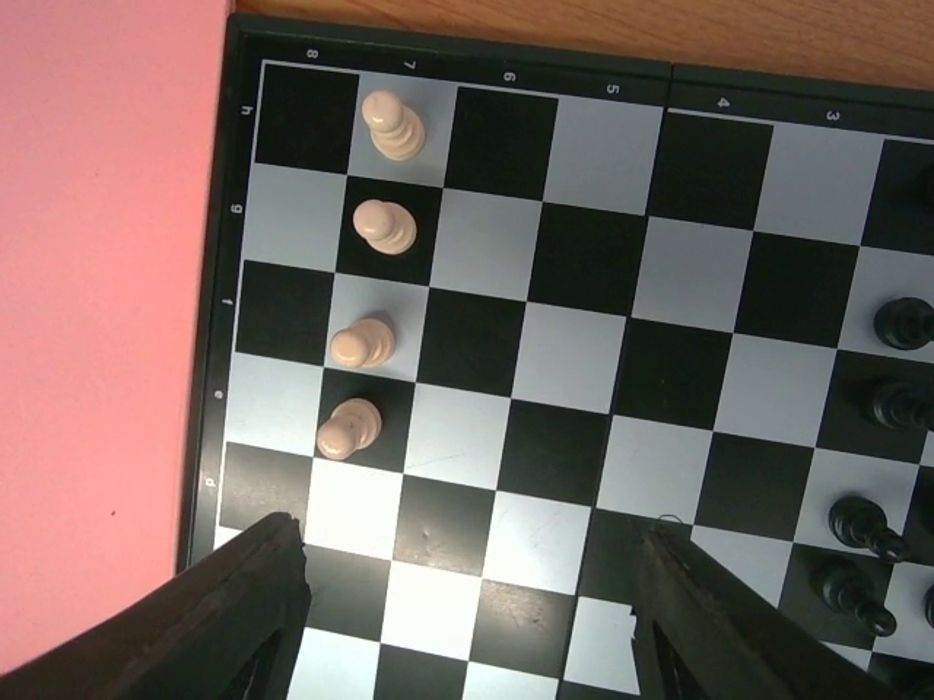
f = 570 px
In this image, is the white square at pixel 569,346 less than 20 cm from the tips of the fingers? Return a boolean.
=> True
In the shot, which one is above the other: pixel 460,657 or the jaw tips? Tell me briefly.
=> The jaw tips appear above pixel 460,657 in the shot.
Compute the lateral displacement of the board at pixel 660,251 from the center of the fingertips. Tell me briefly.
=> About 5.7 cm right, I think.
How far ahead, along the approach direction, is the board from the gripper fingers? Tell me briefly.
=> Roughly 10.2 cm.
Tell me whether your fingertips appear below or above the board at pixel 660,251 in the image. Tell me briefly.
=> In the image, the fingertips are below the board at pixel 660,251.
